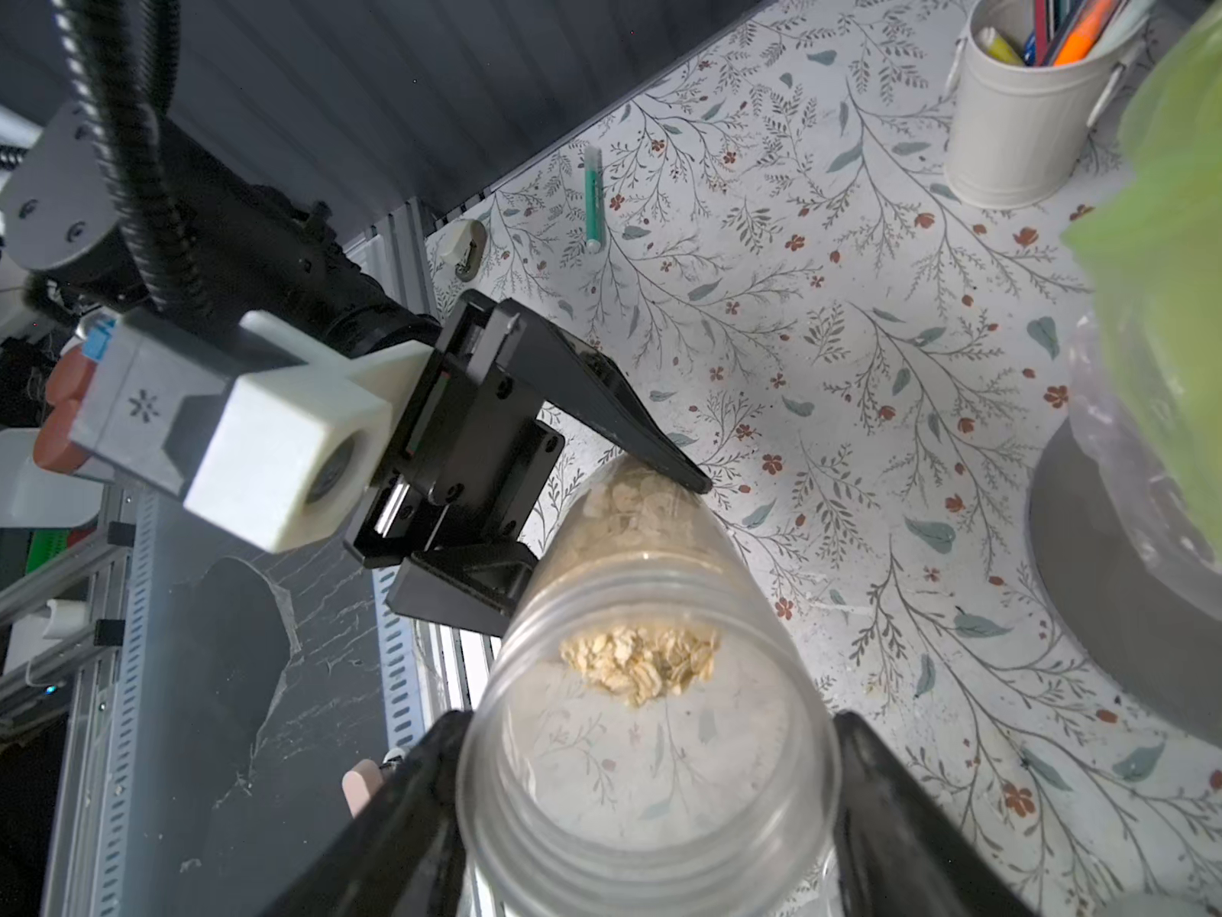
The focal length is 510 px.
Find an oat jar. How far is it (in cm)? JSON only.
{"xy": [647, 778], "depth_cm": 9.5}
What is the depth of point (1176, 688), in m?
0.28
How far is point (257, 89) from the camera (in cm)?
53.4
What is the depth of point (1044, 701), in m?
0.31
